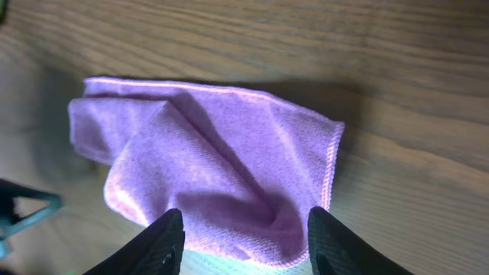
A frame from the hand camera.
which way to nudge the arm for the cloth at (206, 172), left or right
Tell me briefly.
Left, no doubt.
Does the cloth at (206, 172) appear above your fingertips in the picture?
Yes.
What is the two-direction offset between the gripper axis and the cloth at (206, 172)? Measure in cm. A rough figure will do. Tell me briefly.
It's 3cm left and 5cm down.
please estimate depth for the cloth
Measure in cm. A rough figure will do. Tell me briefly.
I'd estimate 22cm.
